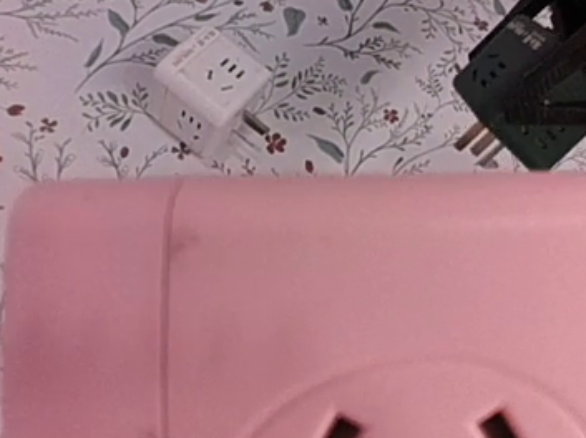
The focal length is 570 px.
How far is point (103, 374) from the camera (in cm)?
3.9
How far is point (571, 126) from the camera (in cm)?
26.8
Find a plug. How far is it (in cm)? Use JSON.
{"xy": [205, 83], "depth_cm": 33.3}
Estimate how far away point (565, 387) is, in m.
0.04
